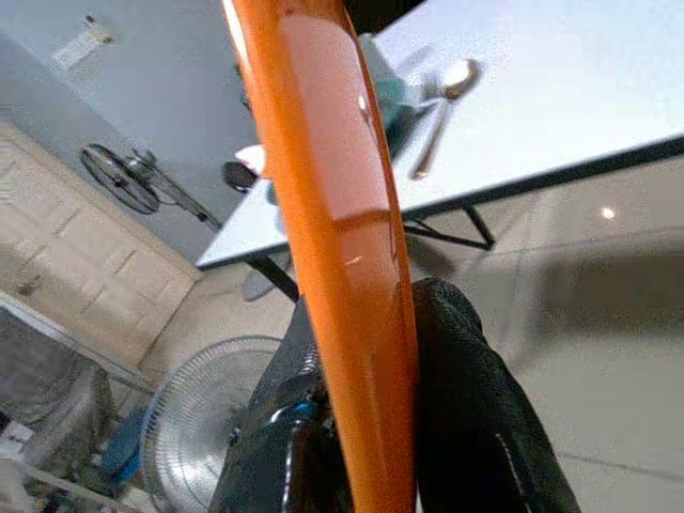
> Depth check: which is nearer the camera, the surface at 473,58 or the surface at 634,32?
the surface at 634,32
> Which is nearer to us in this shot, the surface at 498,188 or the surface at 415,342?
the surface at 415,342
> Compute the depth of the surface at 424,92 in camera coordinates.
58.7 cm
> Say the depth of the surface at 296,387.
6.3 cm
